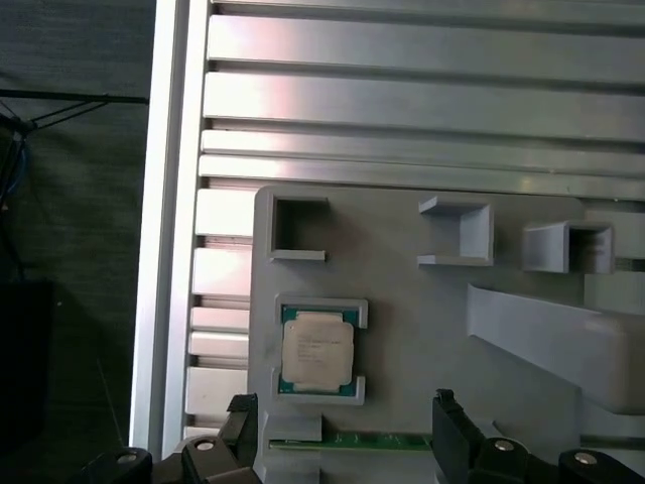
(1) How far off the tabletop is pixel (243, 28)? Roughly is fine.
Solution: 0 inches
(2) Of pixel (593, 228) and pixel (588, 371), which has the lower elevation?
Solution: Pixel (593, 228)
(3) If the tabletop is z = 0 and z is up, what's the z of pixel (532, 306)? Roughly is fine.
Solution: 3 inches
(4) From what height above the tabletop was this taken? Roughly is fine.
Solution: 10 inches
